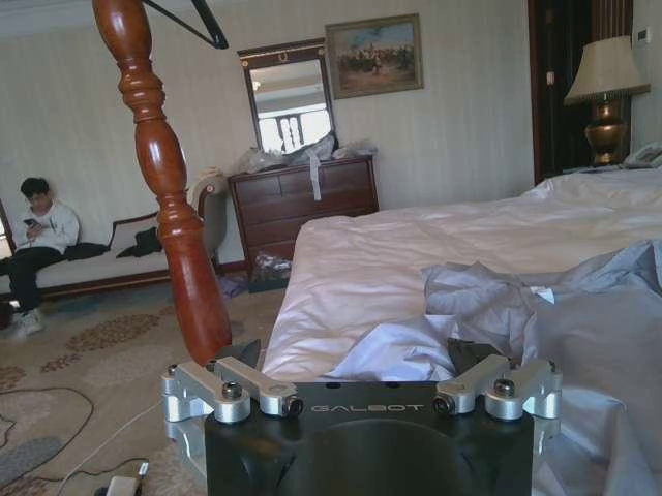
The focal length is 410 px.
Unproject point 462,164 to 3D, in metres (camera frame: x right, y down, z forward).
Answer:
(1.224, -0.834, 3.826)

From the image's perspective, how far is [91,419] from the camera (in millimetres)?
1714

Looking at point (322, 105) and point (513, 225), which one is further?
point (322, 105)

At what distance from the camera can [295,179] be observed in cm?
329.7

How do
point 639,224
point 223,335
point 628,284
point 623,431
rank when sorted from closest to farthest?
1. point 623,431
2. point 628,284
3. point 223,335
4. point 639,224

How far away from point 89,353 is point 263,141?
2186 mm

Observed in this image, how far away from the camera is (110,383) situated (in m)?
2.006

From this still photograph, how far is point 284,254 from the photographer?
3431 millimetres

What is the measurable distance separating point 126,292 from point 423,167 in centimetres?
294.9

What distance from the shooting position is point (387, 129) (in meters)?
3.727

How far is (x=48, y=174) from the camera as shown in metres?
3.675

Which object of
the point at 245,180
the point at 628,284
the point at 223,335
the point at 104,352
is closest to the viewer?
the point at 628,284

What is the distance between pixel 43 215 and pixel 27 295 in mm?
895

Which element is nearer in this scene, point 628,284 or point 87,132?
point 628,284

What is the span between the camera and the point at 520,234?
1164 millimetres

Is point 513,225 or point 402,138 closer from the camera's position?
point 513,225

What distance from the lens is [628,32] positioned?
2.496 m

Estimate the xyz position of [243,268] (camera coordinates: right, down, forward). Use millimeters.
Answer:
(-859, 143, 3927)

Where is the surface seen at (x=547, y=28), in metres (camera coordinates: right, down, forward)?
(1.836, -1.925, 3.448)

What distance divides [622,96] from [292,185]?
229.4cm

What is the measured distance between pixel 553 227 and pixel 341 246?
0.650 metres

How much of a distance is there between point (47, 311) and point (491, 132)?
425.7 cm

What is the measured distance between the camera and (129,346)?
96.45 inches
